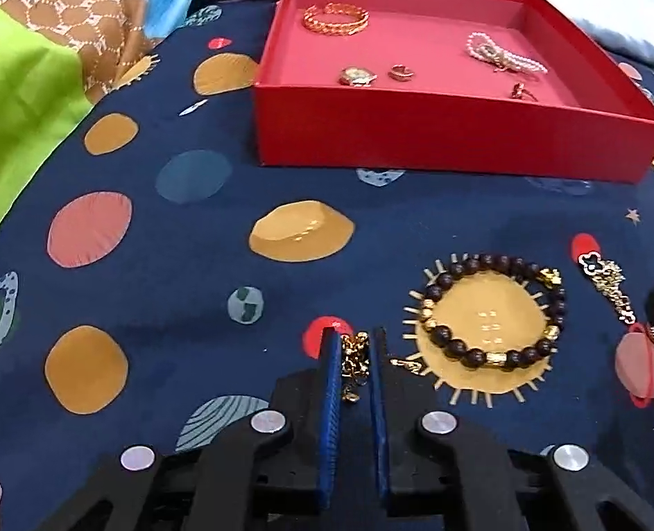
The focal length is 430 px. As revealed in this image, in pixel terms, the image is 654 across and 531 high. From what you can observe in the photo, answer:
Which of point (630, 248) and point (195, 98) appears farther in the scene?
point (195, 98)

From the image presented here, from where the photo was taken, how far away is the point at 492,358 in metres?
0.154

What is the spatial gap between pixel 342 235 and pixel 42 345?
142 millimetres

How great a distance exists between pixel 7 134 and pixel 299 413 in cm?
24.4

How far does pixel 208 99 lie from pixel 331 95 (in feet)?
0.373

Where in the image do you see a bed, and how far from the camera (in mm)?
[159, 304], 164 mm

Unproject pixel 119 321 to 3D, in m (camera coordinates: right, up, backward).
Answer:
(-0.084, -0.024, -0.157)

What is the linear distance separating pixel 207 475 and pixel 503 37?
0.415 metres

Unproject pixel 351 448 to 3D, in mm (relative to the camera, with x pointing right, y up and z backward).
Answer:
(8, -64, -138)

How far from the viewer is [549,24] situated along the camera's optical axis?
302mm

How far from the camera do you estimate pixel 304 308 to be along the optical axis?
168 millimetres

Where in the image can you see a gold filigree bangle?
(336, 17)

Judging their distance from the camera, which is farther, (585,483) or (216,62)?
(216,62)

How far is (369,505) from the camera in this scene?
126 millimetres

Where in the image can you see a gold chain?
(354, 368)

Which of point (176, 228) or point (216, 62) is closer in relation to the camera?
point (176, 228)

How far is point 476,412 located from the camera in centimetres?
14.6

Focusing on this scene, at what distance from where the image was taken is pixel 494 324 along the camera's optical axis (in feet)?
0.552

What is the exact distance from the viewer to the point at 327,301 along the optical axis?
0.560ft

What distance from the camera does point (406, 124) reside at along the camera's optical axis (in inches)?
7.60

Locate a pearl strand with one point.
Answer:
(503,53)
